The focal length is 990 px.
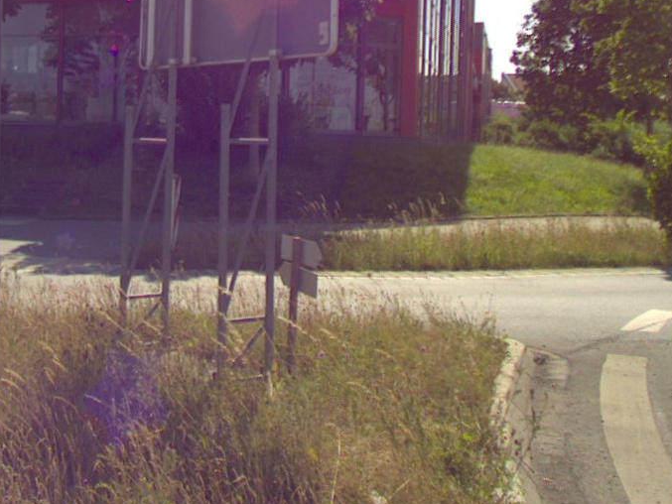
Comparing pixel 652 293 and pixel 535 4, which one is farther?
pixel 535 4

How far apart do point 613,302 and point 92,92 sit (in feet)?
60.8

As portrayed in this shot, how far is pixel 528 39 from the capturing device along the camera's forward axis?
49.2 metres

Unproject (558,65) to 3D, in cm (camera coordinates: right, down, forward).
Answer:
(990, -845, 4913)

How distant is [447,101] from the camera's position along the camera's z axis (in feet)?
145

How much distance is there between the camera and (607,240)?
16.6m

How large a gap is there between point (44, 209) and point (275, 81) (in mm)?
13449

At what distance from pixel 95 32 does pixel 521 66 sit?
85.7 ft

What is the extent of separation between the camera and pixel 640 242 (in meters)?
16.8

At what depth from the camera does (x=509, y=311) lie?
9.91 m

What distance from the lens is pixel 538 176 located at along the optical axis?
1012 inches

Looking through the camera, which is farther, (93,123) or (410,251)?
(93,123)

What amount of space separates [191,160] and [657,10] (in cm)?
1051

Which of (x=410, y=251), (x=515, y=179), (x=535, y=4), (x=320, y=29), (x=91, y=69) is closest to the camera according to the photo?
(x=320, y=29)

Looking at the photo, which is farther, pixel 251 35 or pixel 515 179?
pixel 515 179

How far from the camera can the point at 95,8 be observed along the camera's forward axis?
30.2 metres

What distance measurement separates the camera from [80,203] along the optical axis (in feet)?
61.6

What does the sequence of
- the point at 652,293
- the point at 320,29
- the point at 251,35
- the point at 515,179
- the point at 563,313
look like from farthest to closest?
the point at 515,179 → the point at 652,293 → the point at 563,313 → the point at 251,35 → the point at 320,29

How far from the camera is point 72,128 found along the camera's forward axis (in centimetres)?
2437

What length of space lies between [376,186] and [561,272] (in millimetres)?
8445

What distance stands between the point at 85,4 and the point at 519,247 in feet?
53.8

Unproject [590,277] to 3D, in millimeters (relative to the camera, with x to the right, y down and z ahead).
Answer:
(2919, 247, 13190)

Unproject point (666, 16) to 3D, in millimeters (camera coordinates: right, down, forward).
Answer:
(4971, -3614, 16912)
